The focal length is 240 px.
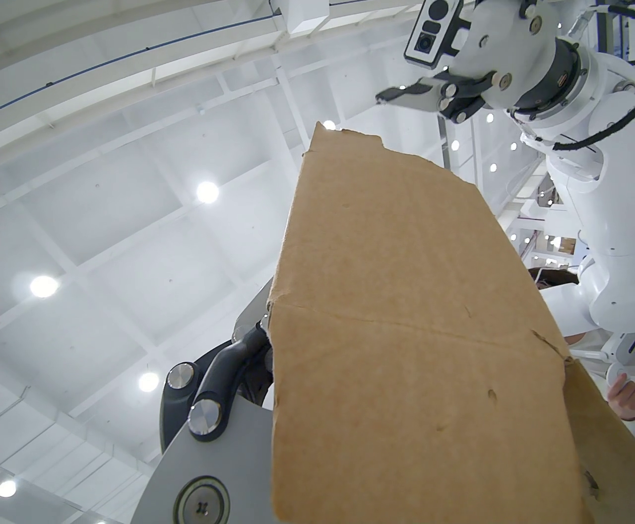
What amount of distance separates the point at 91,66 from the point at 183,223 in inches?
86.79

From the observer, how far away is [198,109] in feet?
11.649

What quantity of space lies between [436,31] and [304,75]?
176.53 inches

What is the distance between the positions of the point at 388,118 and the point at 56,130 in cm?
493.4

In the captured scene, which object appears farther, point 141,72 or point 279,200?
point 279,200

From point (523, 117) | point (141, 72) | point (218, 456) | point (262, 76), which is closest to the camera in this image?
point (218, 456)

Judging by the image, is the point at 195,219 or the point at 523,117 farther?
the point at 195,219

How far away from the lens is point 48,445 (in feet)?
12.435

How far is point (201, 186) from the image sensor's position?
3.835 m

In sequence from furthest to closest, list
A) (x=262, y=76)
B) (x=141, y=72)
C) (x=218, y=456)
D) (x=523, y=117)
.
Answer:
(x=262, y=76)
(x=141, y=72)
(x=523, y=117)
(x=218, y=456)

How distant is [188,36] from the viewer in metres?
2.940

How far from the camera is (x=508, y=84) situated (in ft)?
0.510

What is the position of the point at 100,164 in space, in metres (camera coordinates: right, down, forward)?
(-2.766, -1.319, 3.319)

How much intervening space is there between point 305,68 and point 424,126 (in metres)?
2.474

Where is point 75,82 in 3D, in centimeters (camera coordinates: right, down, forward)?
(-254.4, -203.0, 257.6)

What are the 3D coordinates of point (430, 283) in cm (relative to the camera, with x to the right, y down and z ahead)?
(3.3, 0.7, 5.9)

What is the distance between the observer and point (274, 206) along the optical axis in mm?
4219

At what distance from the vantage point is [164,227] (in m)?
3.850

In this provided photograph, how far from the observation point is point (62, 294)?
11.626ft

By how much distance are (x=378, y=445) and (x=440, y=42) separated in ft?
1.060

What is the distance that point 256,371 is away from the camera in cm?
7.9

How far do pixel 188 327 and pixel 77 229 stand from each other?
226.2cm

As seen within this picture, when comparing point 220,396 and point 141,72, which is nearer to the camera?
point 220,396
